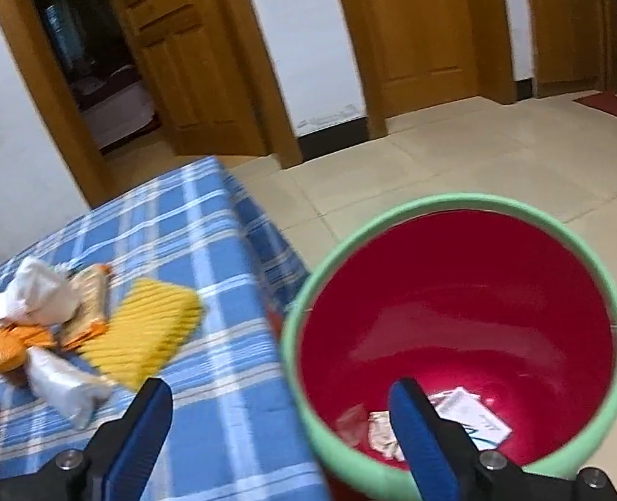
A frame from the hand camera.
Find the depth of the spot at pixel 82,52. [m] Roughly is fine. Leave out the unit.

2.94

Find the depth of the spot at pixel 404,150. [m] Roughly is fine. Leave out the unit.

1.64

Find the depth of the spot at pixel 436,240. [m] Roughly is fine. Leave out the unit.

0.33

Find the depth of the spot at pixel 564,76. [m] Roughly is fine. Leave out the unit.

1.89

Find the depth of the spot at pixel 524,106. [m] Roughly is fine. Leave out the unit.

1.84

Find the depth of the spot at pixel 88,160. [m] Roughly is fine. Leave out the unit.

1.45

